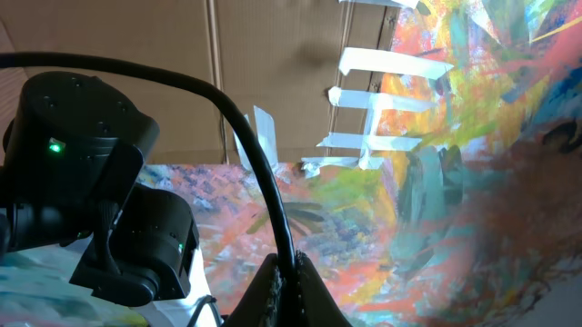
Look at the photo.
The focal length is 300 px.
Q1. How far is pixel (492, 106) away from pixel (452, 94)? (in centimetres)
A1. 15.0

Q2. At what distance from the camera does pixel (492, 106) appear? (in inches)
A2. 34.6

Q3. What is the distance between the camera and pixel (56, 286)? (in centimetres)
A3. 115.5

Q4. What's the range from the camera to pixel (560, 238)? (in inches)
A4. 51.8

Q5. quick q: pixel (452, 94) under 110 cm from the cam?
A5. Yes

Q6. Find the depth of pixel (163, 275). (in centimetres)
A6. 21.5

